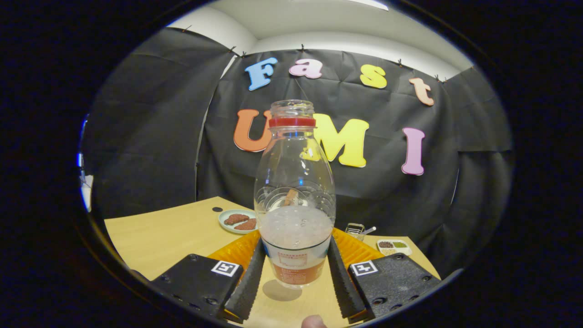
estimated depth of pixel (301, 114) (centimetres) = 9
the bottle at (294, 200) z-depth (centimetres) = 9
the small plate at (226, 224) camera depth (centimetres) = 54
distance camera to pixel (367, 248) (centimetres) = 9
